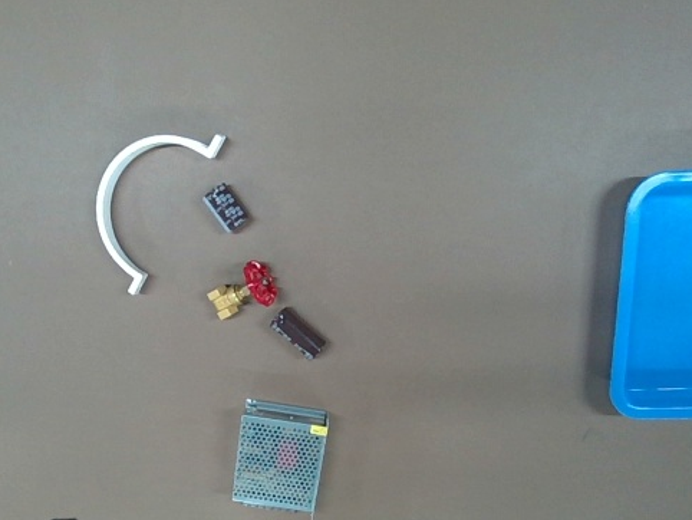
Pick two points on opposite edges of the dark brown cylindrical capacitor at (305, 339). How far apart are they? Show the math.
True size ≈ 6.6 cm
Opposite edges: (278, 314), (321, 354)
Size in the image = √((321 - 278)² + (354 - 314)²) = 59 px
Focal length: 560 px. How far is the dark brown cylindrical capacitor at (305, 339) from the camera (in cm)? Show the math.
Depth = focal length × true size / size in the image = 560 × 6.6 / 59 = 62.6 cm
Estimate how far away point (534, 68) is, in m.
0.567
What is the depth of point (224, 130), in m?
0.602
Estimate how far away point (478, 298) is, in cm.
62.3
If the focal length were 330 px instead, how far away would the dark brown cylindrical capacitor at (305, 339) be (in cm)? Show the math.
Depth = focal length × true size / size in the image = 330 × 6.6 / 59 = 36.9 cm
